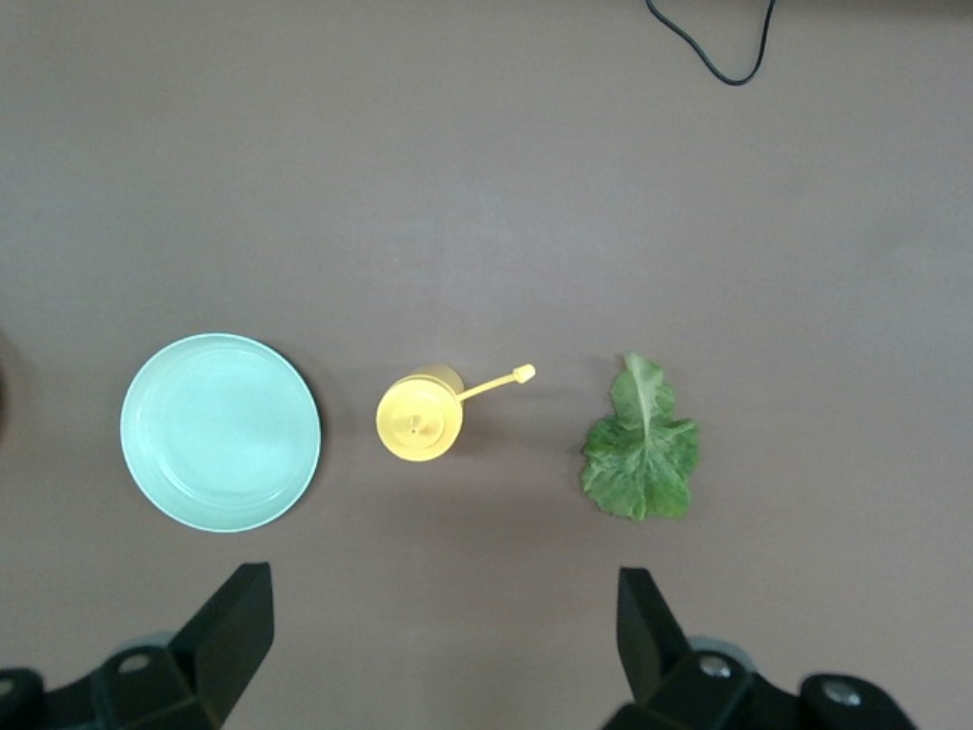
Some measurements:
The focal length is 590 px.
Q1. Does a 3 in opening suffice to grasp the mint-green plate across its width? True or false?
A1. false

